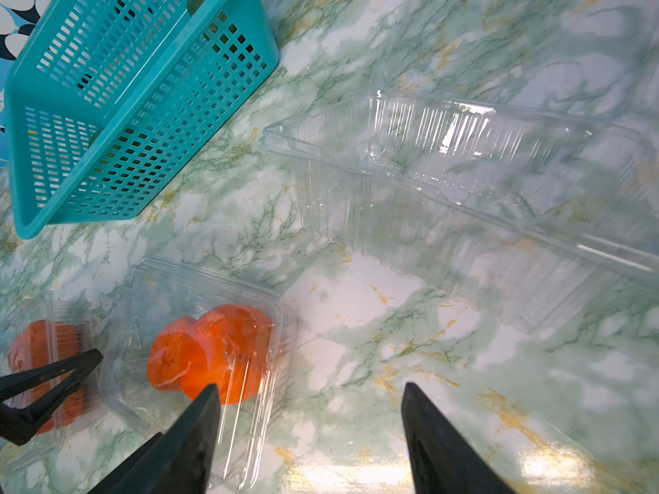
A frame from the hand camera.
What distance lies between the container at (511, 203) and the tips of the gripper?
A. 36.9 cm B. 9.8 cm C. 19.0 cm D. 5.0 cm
C
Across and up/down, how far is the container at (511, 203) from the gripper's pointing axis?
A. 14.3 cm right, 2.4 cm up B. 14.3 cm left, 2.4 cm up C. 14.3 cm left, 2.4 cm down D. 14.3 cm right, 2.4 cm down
A
